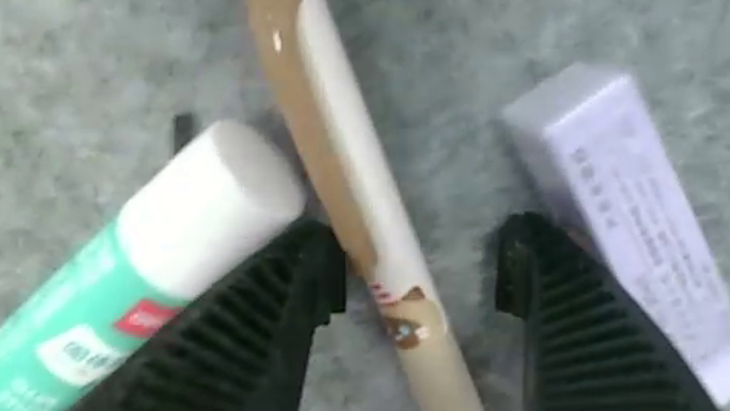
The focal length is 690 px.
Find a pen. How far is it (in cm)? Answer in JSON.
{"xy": [351, 170], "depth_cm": 12.4}
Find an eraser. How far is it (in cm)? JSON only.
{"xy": [634, 223], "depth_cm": 12.3}
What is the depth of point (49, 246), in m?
0.150
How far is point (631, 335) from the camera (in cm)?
9.9
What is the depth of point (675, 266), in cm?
12.6
